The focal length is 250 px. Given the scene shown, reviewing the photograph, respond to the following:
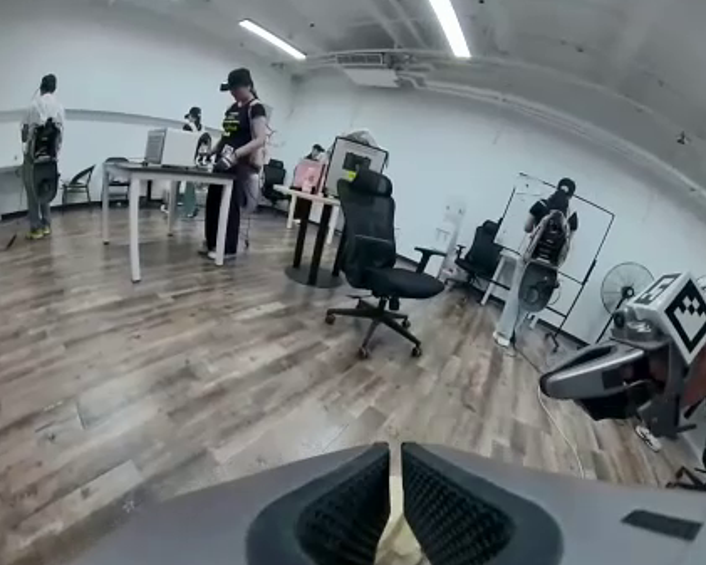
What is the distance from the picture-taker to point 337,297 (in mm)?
2068

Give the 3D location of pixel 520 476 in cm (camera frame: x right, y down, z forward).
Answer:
(5.3, 6.1, 5.4)

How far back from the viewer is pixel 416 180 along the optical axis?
3.83 meters

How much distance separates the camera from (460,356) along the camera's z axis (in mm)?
1632

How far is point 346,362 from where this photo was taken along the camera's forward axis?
1.28 metres

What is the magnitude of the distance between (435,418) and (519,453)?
460 millimetres

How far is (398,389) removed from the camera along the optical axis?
3.824ft

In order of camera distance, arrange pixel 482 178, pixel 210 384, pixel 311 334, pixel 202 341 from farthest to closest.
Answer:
pixel 482 178, pixel 311 334, pixel 202 341, pixel 210 384

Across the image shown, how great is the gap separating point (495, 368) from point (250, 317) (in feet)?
5.63

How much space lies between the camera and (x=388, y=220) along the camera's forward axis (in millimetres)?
1814

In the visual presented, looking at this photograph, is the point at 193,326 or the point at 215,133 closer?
the point at 193,326

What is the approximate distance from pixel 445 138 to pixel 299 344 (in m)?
3.79

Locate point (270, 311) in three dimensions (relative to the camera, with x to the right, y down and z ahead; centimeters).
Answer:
(-52.8, 17.4, 159.6)

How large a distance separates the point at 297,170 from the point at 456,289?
8.630 feet

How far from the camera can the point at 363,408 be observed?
99.6 centimetres

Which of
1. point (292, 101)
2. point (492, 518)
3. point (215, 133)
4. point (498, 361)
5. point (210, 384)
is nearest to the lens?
point (492, 518)

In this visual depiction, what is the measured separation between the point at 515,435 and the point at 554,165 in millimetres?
3663

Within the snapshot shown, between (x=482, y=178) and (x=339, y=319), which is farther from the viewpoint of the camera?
(x=482, y=178)

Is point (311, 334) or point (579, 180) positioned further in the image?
point (579, 180)

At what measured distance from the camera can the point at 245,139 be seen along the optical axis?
193.9 centimetres

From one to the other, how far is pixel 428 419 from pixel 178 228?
10.838ft

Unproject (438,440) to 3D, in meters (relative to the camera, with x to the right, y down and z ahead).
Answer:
(0.352, 0.665, 0.891)

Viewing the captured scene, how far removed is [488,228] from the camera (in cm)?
331.6
